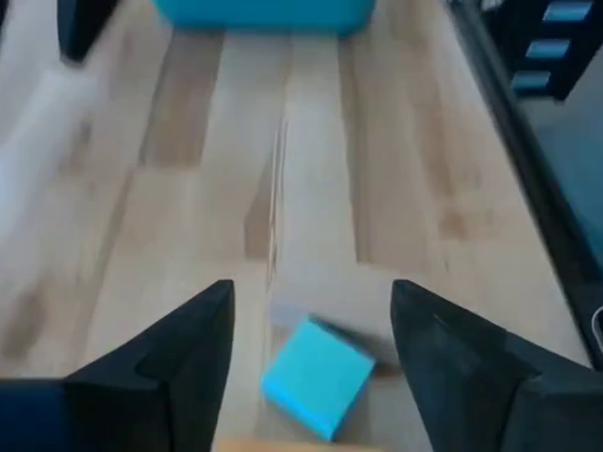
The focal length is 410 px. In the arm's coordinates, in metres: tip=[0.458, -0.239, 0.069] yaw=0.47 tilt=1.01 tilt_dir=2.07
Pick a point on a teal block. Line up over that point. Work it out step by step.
Teal block: pixel (314, 369)
Going straight down, the gripper lands at: (314, 359)
Error right in the image ≈ 0.000 m
Error up in the image ≈ -0.004 m
Image right, in the arm's axes = (cos(yaw), sin(yaw)) = (cos(0.47), sin(0.47)) = (0.892, 0.453)
Image up, in the arm's axes = (-sin(yaw), cos(yaw)) = (-0.453, 0.892)
Move = error right × image right + error up × image up = 0.000 × (0.892, 0.453) + (-0.004) × (-0.453, 0.892) = (0.002, -0.004) m
Target = tip + move = (0.458, -0.239) + (0.002, -0.004) = (0.460, -0.243) m
Length of the move = √(0.002² + (-0.004)²) = 0.004 m
Already lined up (within 0.02 m)? 0.004 < 0.02, so yes
